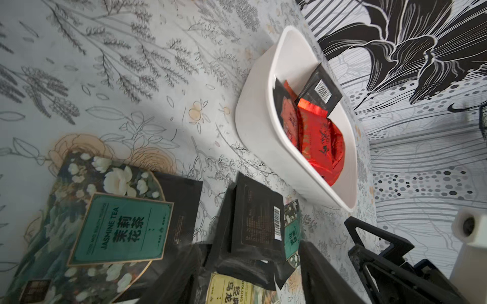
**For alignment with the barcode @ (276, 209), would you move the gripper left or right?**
right

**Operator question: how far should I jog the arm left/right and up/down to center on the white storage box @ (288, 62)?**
62 millimeters right, 85 millimeters up

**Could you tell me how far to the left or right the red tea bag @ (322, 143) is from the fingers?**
103 millimeters right

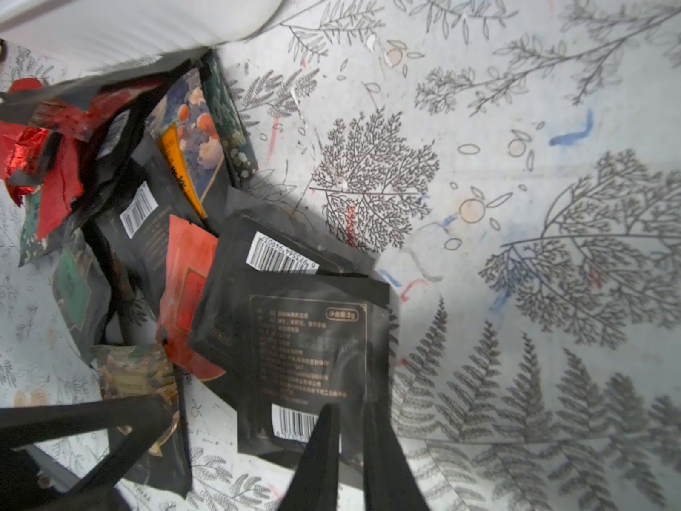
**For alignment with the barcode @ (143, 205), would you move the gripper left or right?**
left

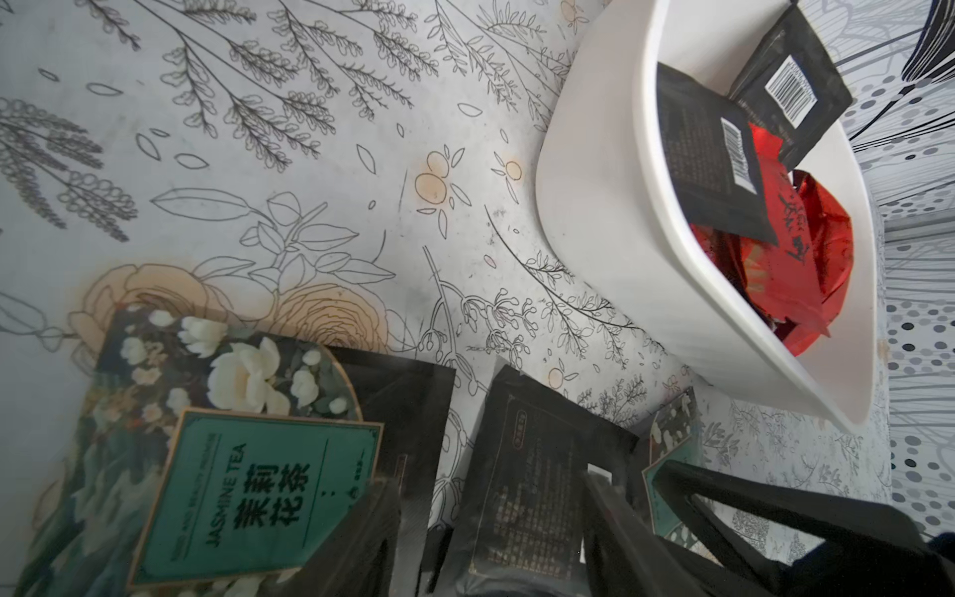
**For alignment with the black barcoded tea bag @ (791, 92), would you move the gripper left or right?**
right

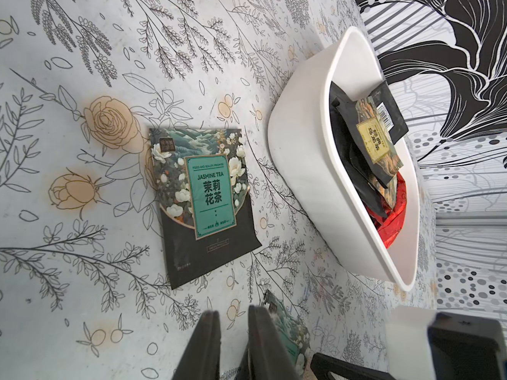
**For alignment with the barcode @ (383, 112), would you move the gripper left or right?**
right

